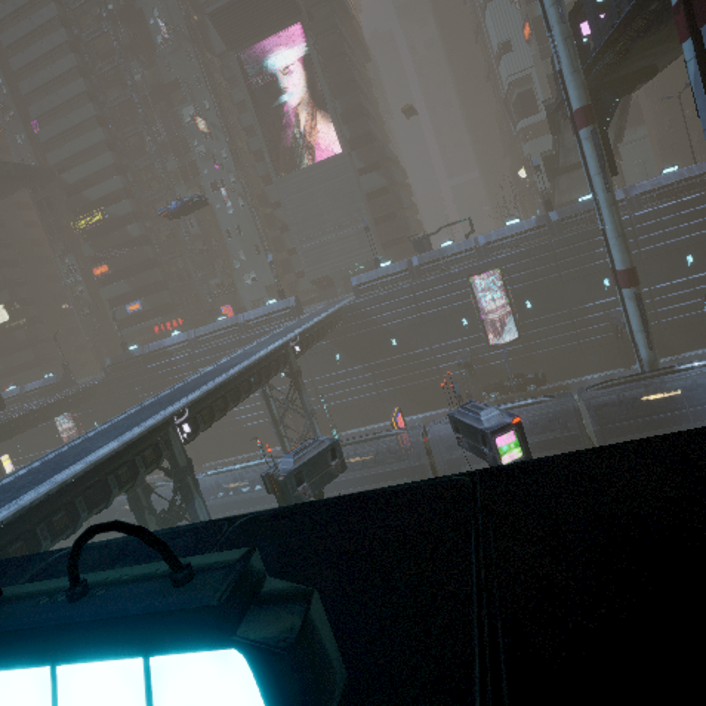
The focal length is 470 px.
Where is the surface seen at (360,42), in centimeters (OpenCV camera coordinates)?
(108, -4494, 6530)

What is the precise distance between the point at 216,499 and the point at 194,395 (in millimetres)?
15302

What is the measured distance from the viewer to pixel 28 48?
179ft

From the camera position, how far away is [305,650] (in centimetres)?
108

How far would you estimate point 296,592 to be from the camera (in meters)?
1.18

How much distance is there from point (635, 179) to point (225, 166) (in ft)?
156

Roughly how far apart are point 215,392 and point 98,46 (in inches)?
2286

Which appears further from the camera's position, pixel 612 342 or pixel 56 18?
pixel 56 18

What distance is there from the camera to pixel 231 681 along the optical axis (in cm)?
105

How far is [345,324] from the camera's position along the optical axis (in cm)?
4457

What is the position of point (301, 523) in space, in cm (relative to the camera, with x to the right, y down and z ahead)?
(-23, 74, 215)

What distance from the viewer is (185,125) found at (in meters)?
55.7

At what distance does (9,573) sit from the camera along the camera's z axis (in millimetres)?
2672

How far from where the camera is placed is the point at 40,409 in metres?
45.9

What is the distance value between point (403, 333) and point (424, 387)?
530cm

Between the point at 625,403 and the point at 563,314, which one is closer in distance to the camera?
the point at 625,403

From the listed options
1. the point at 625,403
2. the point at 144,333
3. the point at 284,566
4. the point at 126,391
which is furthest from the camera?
the point at 144,333

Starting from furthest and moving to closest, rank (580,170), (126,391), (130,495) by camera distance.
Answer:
(126,391)
(580,170)
(130,495)

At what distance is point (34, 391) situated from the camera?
5545 cm

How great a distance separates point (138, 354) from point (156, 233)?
16.8 metres

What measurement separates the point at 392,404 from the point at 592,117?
1129 inches

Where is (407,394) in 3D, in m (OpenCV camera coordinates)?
(5.13, 3.75, 44.93)
